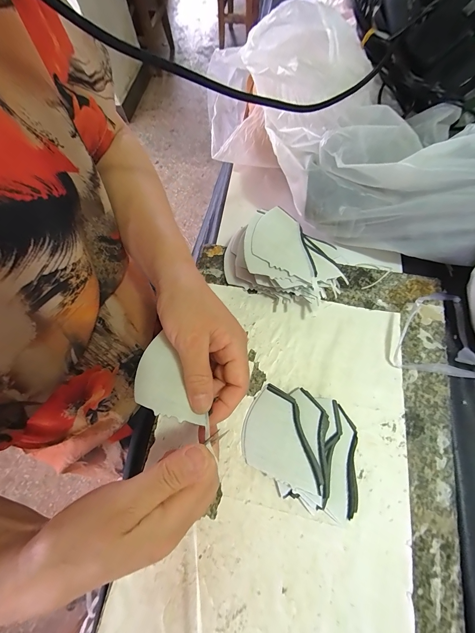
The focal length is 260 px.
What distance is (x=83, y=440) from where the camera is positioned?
0.365 meters

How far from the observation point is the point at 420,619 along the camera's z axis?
0.713 ft

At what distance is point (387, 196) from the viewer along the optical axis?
28.8 cm

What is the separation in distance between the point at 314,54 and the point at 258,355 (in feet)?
1.095

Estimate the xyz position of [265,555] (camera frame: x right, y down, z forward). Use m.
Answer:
(0.025, 0.214, 0.236)

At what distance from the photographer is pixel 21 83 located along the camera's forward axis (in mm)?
174

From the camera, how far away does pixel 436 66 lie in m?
0.269

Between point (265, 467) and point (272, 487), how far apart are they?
2.2 cm

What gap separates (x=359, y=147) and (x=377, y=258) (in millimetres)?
154

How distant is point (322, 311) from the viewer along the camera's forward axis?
0.313 metres

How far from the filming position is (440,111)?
273 mm

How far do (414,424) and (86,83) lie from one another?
0.444 metres

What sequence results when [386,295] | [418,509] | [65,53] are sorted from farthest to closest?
[386,295]
[418,509]
[65,53]

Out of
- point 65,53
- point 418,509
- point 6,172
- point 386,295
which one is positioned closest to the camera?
point 6,172

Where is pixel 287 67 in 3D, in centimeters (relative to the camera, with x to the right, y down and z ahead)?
(5.4, -26.8, 28.3)

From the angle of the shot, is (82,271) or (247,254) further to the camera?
(247,254)

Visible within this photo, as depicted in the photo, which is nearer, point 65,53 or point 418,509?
point 65,53

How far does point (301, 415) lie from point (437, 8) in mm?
464

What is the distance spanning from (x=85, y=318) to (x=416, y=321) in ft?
1.179

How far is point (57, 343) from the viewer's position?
0.844 feet

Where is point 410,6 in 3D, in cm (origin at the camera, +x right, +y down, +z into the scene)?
(20.1, -35.9, 30.6)

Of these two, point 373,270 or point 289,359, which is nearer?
point 289,359

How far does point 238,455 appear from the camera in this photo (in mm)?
263
